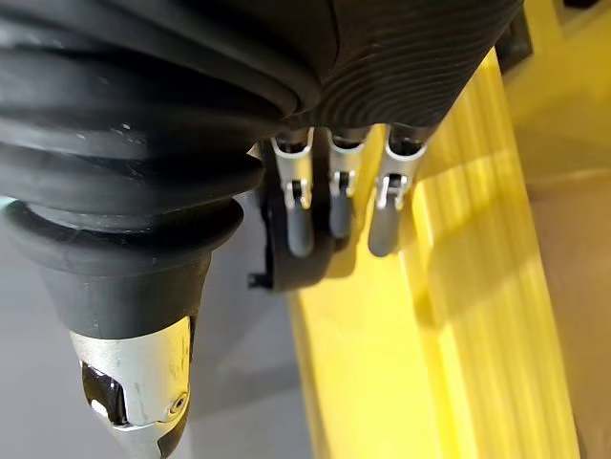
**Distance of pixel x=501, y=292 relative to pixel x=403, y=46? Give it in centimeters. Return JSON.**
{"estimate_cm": 11.9}

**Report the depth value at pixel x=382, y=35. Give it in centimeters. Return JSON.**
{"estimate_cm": 6.5}

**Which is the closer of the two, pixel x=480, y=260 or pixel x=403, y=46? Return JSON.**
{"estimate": "pixel x=403, y=46"}

